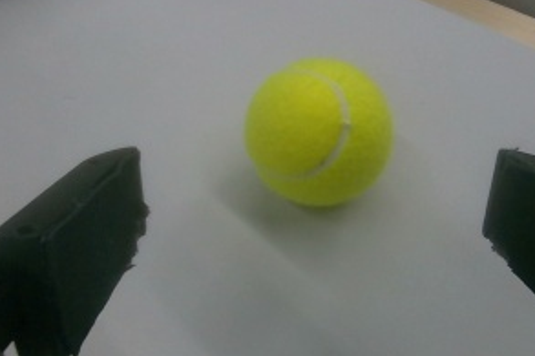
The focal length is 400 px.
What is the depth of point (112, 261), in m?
0.07
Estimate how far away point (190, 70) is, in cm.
26.2
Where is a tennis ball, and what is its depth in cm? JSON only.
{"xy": [318, 128], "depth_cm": 15.5}
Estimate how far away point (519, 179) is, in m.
0.08
